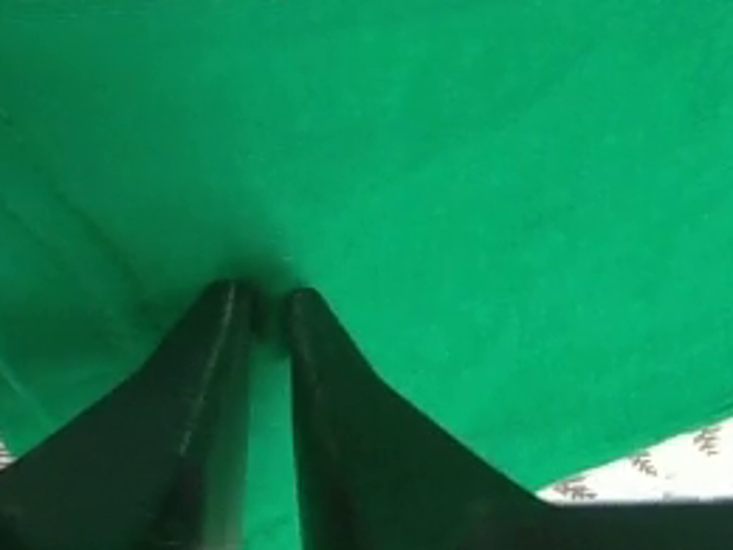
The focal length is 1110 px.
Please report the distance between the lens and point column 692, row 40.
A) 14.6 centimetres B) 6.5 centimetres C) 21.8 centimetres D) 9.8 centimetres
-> A)
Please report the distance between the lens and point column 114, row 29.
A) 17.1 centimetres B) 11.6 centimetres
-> B)
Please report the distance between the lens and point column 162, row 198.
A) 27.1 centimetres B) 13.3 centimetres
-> B)
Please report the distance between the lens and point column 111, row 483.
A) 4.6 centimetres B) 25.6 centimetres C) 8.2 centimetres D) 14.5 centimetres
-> C)
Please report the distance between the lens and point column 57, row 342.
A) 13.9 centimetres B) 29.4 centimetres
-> A)
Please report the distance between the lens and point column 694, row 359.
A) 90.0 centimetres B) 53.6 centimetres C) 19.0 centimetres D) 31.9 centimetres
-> C)
